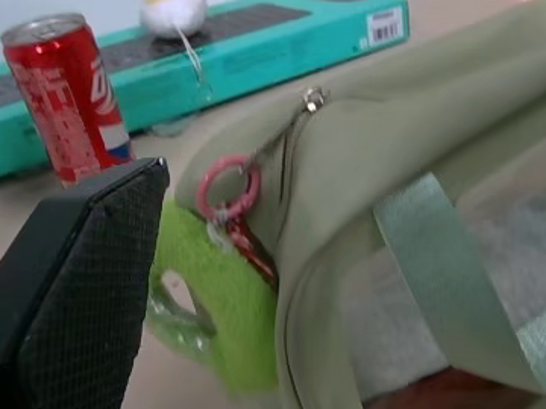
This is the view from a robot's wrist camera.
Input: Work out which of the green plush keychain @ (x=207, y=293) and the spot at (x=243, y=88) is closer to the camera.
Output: The green plush keychain @ (x=207, y=293).
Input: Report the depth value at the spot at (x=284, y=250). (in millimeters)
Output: ~169 millimeters.
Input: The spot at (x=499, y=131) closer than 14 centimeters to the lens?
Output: No.
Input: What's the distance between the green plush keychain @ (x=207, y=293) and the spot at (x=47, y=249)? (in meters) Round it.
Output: ~0.11 meters.
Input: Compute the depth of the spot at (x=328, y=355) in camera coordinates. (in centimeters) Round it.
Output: ~17 centimeters.
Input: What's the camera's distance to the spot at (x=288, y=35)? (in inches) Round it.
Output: ~21 inches.
